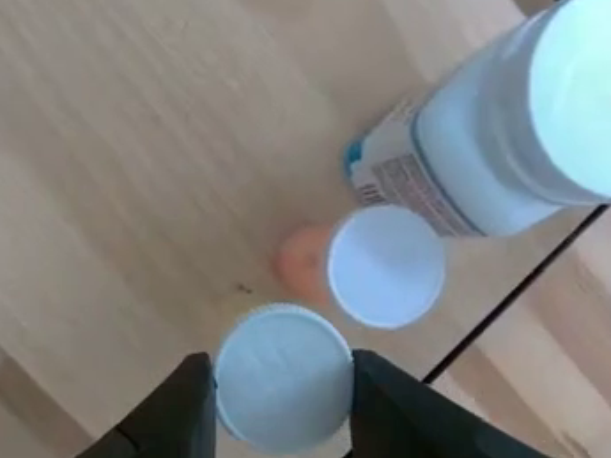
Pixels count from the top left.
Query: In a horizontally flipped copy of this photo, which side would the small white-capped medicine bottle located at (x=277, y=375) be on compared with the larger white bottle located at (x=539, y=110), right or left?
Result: Right.
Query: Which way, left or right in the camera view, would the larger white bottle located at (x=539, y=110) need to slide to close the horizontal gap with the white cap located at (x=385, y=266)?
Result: Left.
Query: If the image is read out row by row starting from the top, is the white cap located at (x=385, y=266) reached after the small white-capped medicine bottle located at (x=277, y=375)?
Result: No.
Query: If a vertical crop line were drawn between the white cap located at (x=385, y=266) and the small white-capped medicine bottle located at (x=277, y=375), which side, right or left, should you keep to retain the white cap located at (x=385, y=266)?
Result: Right.
